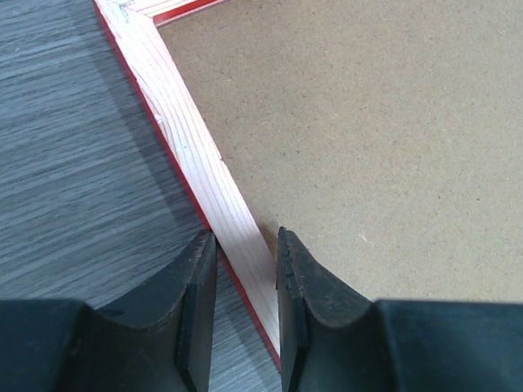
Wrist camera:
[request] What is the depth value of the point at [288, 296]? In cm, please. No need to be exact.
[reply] 9 cm
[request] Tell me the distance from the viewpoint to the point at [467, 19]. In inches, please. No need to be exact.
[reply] 7 in
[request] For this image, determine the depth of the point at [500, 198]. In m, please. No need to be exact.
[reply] 0.19 m
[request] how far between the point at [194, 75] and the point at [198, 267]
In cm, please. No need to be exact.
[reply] 8 cm
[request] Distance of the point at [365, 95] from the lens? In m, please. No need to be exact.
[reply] 0.17 m
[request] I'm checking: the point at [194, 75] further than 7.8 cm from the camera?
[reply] Yes
